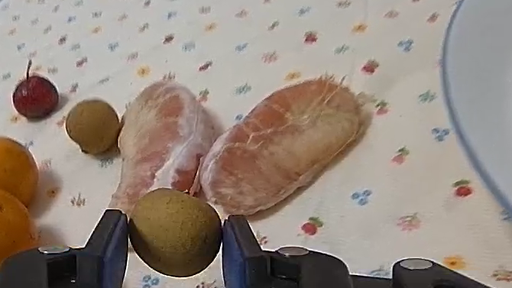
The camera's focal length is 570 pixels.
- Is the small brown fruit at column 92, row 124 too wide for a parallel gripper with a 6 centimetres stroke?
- Nope.
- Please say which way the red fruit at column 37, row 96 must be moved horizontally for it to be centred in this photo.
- Right.
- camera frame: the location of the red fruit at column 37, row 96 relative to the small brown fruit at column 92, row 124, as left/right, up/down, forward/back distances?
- Left by 3.8 centimetres, up by 1.2 centimetres and forward by 4.7 centimetres.
